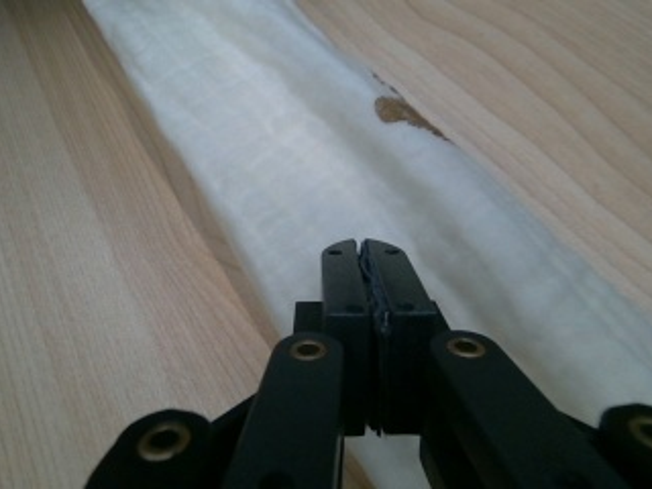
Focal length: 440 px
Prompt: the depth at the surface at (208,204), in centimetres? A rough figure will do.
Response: 14 cm.

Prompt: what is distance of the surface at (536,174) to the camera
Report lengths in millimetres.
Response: 143 mm.

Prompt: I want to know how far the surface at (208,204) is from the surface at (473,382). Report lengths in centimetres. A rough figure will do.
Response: 11 cm.

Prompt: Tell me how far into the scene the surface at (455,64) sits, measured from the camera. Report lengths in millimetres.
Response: 165 mm.

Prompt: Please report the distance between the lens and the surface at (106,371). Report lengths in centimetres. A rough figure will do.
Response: 12 cm.

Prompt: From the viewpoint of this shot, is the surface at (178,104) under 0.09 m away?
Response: No.

